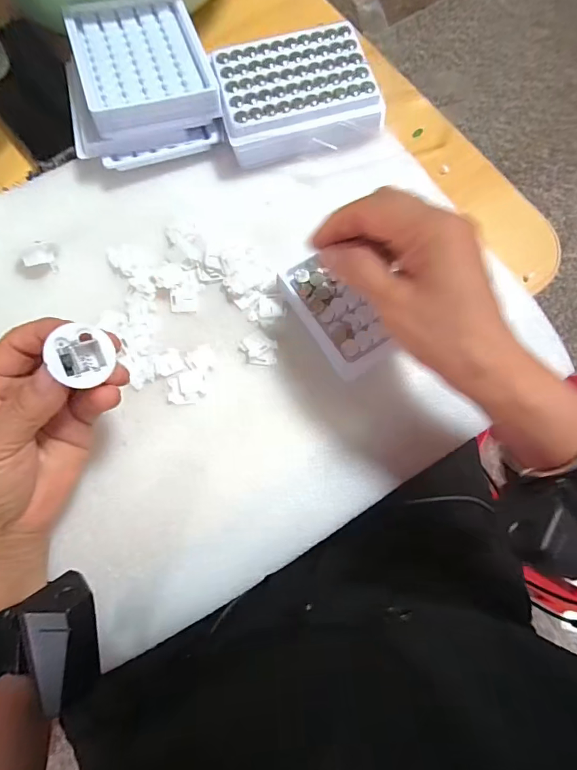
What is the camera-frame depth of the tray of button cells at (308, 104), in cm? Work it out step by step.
Edge pixels: (222, 114), (376, 81)
True size across the view: about 13.1 cm
Size in the image = sqrt((376 - 222)^2 + (114 - 81)^2) = 157 px
Focal length: about 420 px
Distance = focal length * true size / size in the image = 420 * 13.1 / 157 = 35.0 cm
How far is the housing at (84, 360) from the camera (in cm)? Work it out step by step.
Edge pixels: (42, 356), (117, 356)
True size across the view: about 3.9 cm
Size in the image = 117 - 42 = 75 px
Distance = focal length * true size / size in the image = 420 * 3.9 / 75 = 21.8 cm
